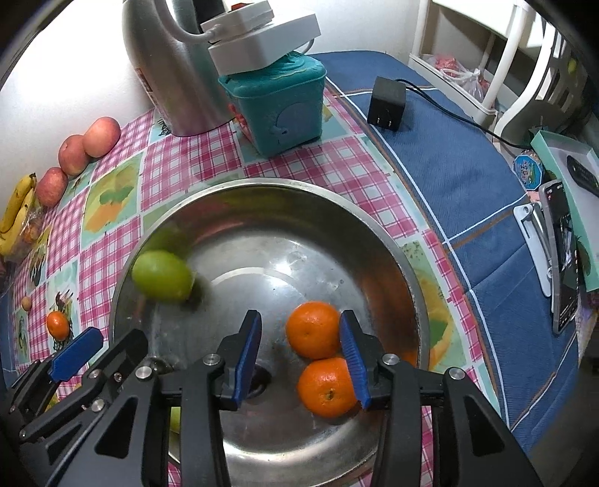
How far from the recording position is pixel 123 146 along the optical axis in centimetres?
25.9

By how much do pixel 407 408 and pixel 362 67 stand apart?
1.436 feet

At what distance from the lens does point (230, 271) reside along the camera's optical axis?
0.176 meters

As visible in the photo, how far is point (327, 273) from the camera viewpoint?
6.63 inches

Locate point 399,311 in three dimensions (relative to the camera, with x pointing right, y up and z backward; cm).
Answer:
(6.5, -3.5, -13.5)

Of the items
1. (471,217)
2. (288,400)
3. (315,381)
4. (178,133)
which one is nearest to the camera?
(315,381)

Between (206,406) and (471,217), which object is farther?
(471,217)

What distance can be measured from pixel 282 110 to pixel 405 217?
0.138m

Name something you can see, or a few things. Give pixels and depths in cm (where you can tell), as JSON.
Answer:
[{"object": "black charger", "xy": [386, 103], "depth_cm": 18.6}, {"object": "phone", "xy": [563, 259]}, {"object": "steel bowl", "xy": [262, 184], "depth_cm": 16.1}]

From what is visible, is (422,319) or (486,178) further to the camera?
(486,178)

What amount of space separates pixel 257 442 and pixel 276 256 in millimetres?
150

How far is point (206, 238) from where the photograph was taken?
179mm

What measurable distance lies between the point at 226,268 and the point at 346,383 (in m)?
0.123

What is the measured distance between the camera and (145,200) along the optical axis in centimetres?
20.9

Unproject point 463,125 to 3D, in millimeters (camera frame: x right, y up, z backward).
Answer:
(233, 186, -220)

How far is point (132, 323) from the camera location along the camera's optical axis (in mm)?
149

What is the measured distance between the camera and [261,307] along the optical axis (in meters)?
0.166

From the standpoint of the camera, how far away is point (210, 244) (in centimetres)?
18.1
